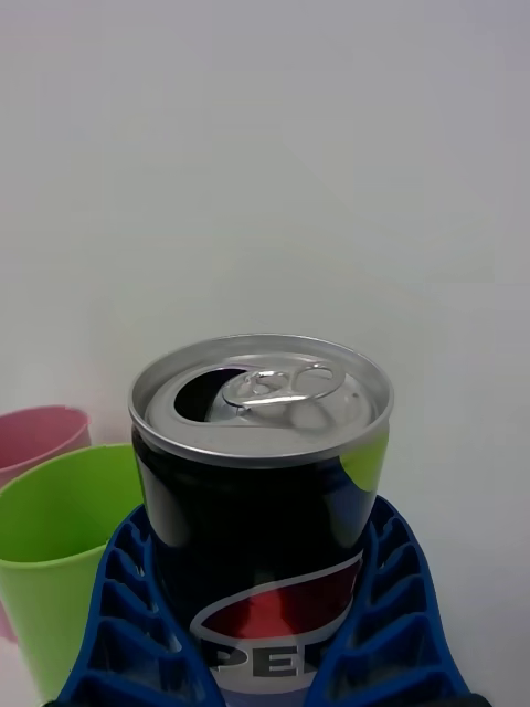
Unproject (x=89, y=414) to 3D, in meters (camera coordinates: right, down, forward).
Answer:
(-0.228, 0.077, 0.579)

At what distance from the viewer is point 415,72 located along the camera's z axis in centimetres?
24.5

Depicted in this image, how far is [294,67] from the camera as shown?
11.21 inches

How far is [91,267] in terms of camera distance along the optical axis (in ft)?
1.574

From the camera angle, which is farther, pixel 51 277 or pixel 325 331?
pixel 51 277

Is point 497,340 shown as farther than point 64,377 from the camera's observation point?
No

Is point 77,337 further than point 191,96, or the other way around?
point 77,337

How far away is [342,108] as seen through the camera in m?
0.272

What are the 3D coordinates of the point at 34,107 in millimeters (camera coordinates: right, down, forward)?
(-242, -267, 459)

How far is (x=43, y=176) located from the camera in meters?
0.484

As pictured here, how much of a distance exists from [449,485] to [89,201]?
0.424m

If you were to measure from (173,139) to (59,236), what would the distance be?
8.61 inches

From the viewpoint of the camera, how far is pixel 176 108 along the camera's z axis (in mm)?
350

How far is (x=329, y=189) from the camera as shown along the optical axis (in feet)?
0.952

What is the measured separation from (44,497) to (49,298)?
26.0 cm

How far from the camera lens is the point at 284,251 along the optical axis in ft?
1.068

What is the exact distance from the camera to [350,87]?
0.876 ft

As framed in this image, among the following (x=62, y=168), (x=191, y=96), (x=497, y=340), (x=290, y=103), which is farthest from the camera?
(x=62, y=168)

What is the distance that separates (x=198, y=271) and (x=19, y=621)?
308mm

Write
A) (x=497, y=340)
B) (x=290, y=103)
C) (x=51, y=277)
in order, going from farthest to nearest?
(x=51, y=277) → (x=290, y=103) → (x=497, y=340)

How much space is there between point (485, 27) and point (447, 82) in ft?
0.088

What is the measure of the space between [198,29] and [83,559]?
389mm

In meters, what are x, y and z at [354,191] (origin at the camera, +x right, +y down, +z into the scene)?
(0.061, -0.107, 0.280)
